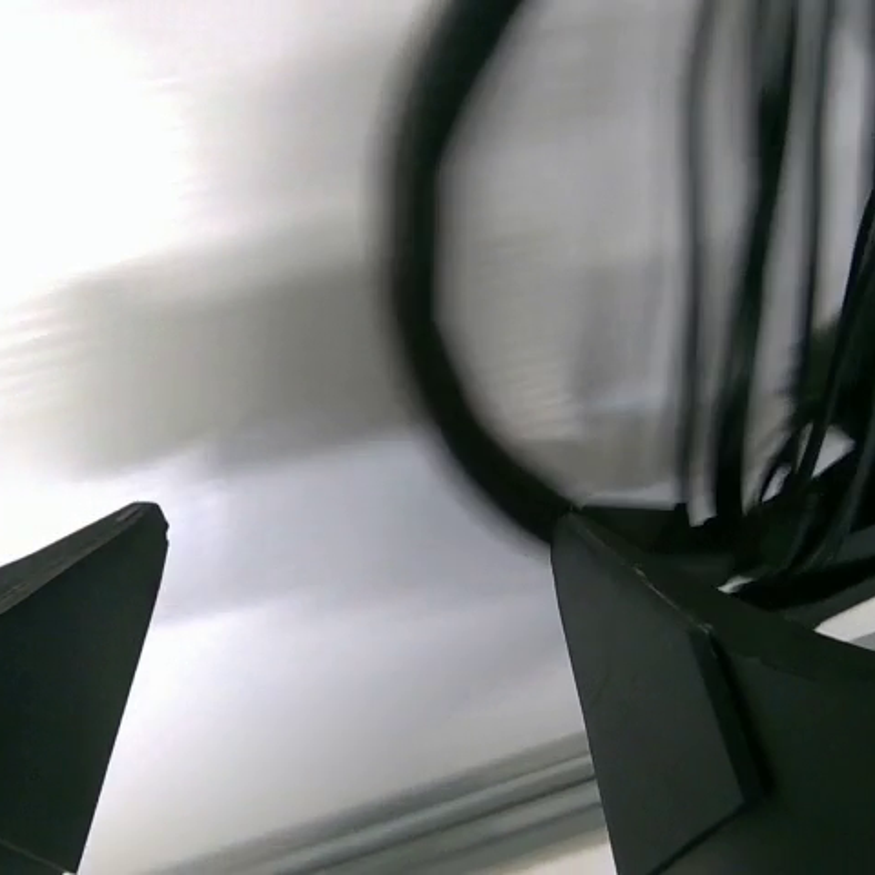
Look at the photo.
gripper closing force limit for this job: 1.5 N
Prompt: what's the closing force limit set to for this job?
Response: the closing force limit is set to 1.5 N.

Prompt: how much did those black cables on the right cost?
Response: i can't tell what the cables cost from a photo.

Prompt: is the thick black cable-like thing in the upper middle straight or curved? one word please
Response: curved

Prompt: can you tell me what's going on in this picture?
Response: two dark gripper fingers reach in from the left and right, held open over a pale, shiny, blurry surface. a thick black band or cable bends down toward the right finger, with several thinner black cables hanging beside it. there are some grey ridged lines along the bottom.

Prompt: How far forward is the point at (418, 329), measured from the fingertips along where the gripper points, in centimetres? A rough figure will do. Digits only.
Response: 5

